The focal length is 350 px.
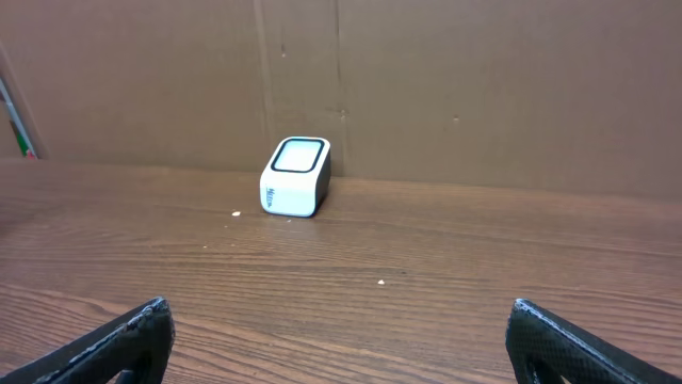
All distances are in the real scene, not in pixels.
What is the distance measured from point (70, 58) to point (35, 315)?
2.007 ft

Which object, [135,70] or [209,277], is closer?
[209,277]

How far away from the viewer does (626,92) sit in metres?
0.484

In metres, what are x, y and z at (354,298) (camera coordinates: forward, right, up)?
(0.364, 0.017, -0.113)

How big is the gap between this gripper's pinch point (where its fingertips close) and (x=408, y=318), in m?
0.266

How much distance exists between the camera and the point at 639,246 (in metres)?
0.417

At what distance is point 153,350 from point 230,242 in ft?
1.308

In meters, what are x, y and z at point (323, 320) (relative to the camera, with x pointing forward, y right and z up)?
(0.338, -0.014, -0.128)

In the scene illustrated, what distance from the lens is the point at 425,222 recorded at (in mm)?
497

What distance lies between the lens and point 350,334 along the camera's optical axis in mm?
322

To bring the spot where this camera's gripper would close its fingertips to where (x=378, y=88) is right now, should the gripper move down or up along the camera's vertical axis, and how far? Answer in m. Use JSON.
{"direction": "up", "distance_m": 0.206}

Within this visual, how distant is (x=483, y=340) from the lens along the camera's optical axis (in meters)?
0.307

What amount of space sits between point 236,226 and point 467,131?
15.66 inches

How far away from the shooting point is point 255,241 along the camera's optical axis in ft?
1.545

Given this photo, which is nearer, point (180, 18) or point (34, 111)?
point (180, 18)

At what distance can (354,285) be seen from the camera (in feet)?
1.256

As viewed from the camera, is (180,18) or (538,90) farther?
(180,18)

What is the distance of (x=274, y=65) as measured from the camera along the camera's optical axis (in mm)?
614

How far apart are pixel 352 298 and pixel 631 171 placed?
19.08 inches

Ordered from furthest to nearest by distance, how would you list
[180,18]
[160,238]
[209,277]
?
[180,18] > [160,238] > [209,277]

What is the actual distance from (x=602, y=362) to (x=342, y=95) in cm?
57.7

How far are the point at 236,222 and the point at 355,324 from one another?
0.268 metres

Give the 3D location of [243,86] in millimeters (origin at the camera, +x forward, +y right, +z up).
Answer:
(648, -177, 194)

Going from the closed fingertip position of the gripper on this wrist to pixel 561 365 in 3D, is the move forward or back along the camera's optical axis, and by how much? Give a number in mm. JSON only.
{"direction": "back", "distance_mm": 22}

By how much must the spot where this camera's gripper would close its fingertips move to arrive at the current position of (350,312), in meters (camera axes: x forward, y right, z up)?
(0.252, 0.012, -0.087)

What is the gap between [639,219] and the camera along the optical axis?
474 mm

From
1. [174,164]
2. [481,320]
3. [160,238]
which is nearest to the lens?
[481,320]
